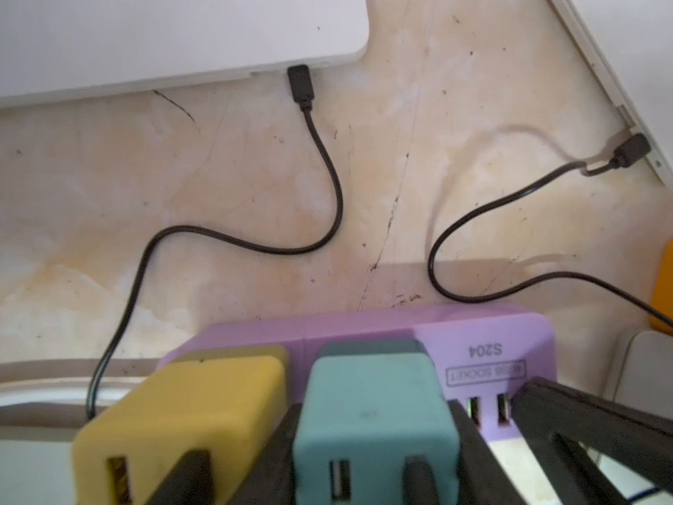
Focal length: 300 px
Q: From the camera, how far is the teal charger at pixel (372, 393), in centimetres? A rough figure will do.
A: 9 cm
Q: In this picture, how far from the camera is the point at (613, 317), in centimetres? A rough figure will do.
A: 14 cm
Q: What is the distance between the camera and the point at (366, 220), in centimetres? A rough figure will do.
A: 15 cm
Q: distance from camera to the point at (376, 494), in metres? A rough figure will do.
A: 0.07 m
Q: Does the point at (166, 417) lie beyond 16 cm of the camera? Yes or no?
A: No
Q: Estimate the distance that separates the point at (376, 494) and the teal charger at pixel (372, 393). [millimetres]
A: 23 mm
